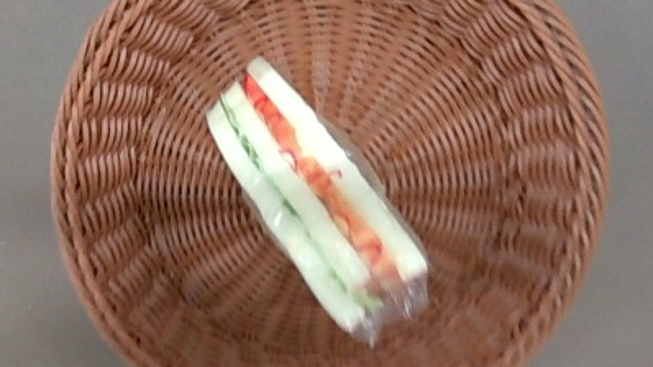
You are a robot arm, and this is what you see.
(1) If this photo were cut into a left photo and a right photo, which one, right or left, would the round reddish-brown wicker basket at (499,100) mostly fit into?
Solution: right
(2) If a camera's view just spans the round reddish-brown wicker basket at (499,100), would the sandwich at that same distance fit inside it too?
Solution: yes
